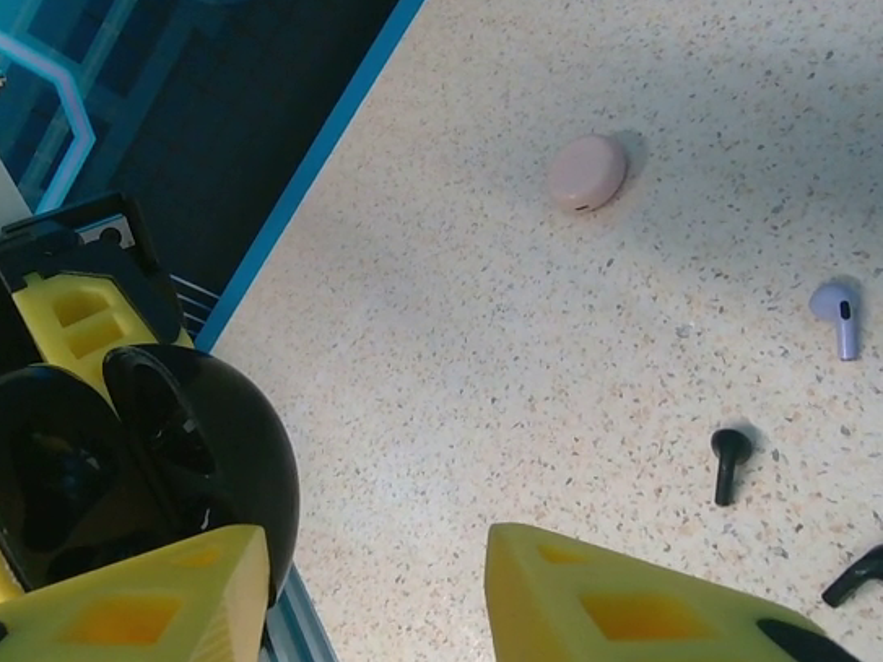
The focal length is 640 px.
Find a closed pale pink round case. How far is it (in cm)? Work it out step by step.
Pixel: (587, 173)
Edges: (550, 172), (626, 172)
Size in the image = 626 − 550 = 76 px
True size ≈ 4.5 cm
Distance = focal length × true size / size in the image = 640 × 4.5 / 76 = 37.9 cm
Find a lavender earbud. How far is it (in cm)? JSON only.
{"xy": [838, 313], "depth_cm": 25.4}
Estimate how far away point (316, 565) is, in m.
0.450
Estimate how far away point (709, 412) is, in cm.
28.9
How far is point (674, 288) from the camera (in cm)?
32.6
